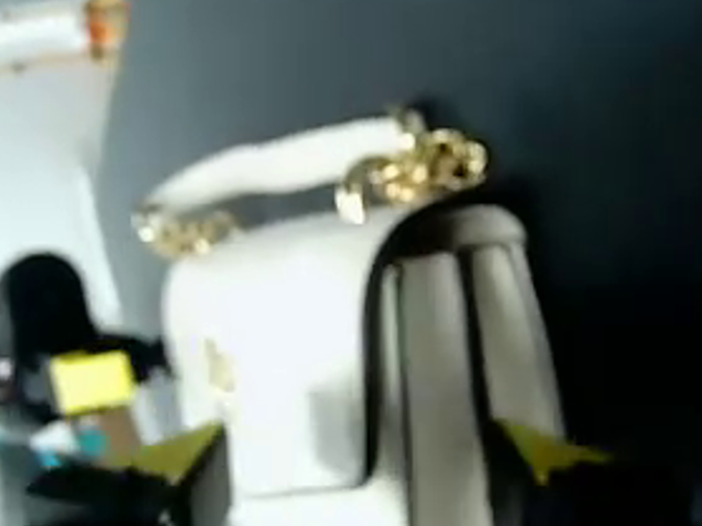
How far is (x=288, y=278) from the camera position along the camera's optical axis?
0.14m

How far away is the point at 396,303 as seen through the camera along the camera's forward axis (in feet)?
0.38

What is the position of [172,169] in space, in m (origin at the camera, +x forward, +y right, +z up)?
(0.389, -0.136, 0.070)

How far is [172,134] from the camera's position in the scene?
1.225 feet

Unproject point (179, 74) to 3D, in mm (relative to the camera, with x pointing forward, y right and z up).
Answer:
(330, -115, 125)

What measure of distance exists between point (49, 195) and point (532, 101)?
9.588 ft

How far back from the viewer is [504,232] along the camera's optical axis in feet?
0.40

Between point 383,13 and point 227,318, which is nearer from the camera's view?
point 383,13

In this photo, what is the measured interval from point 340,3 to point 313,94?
38 millimetres

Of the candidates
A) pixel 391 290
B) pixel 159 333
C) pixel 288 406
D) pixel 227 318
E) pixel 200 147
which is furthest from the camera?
pixel 159 333

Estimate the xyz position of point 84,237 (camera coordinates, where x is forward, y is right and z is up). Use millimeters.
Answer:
(2572, -1399, 115)

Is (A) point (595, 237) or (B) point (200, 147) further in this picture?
(B) point (200, 147)

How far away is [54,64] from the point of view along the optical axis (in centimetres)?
267.4

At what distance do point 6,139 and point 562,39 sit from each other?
10.094 ft

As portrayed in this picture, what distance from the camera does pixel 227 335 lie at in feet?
0.57

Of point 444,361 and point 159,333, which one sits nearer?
point 444,361

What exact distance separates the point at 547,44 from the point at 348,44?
8.0cm

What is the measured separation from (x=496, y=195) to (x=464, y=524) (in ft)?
0.26

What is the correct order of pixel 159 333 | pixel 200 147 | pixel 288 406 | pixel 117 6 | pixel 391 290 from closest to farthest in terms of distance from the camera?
1. pixel 391 290
2. pixel 288 406
3. pixel 200 147
4. pixel 159 333
5. pixel 117 6

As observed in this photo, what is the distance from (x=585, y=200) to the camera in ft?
0.36

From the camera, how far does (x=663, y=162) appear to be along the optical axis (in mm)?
91

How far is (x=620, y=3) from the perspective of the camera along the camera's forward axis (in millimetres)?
87
